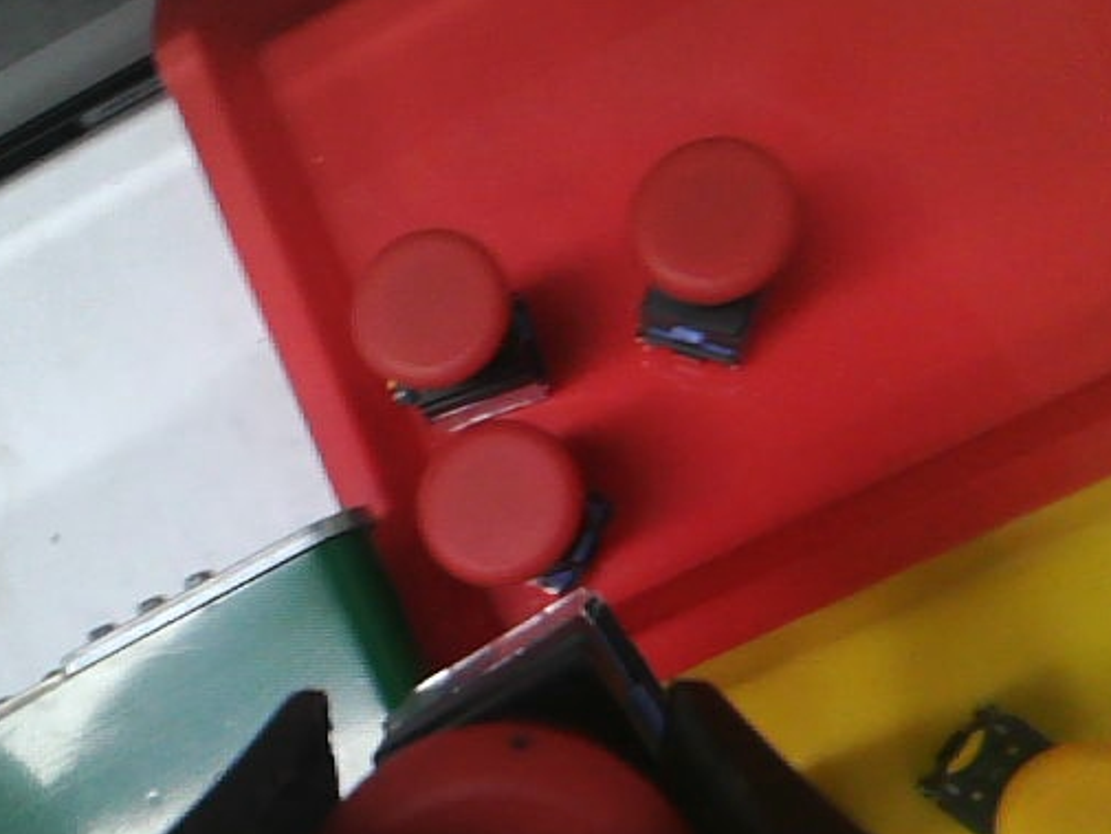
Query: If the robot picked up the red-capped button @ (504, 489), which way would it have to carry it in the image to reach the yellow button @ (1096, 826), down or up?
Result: Down
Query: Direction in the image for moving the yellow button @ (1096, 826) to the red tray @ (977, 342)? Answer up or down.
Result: Up
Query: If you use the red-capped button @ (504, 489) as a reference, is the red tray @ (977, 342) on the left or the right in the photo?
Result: Right
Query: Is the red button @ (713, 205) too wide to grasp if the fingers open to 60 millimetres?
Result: No
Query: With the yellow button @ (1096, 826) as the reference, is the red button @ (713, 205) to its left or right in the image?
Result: Left
